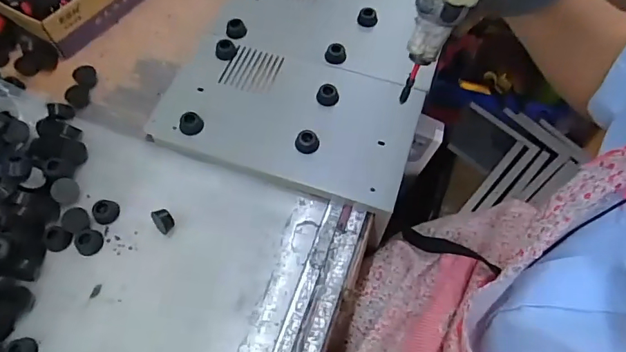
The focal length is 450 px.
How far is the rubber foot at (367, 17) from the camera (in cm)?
55.7
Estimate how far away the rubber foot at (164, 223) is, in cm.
44.4
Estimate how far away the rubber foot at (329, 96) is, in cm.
50.0
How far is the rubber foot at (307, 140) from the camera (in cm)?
47.4
